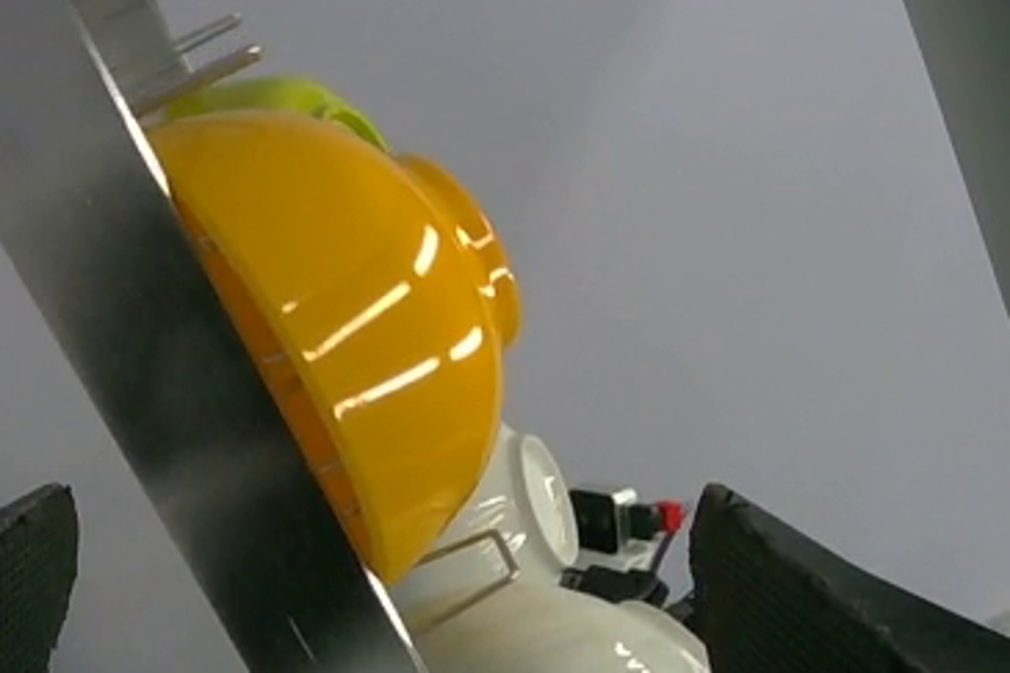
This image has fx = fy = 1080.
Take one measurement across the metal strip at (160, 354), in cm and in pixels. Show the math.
Actual size ≈ 2.8 cm
Edges: (90, 394), (225, 318)
Size in pixels = sqrt((225 - 90)^2 + (394 - 318)^2) = 155 px
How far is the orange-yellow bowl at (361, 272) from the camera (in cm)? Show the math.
Actual size ≈ 8.7 cm
Edges: (276, 111), (474, 486)
Size in pixels = sqrt((474 - 276)^2 + (486 - 111)^2) = 424 px
Distance from the camera = focal length * actual size / size in pixels = 1080 * 8.7 / 424 = 22.2 cm
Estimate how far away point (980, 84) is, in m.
2.611
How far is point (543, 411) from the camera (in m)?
0.992
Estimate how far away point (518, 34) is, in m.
0.917
